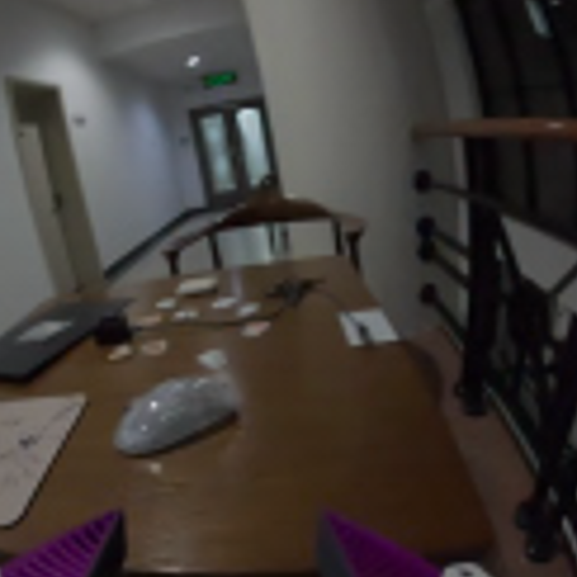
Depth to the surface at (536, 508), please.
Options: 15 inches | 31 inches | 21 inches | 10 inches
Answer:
31 inches
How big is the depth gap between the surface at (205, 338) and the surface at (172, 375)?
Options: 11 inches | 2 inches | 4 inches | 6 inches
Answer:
4 inches
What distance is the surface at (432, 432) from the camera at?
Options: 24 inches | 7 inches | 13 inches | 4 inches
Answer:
13 inches
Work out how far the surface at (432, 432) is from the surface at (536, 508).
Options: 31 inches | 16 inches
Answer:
31 inches
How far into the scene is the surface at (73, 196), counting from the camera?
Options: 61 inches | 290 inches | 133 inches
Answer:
133 inches
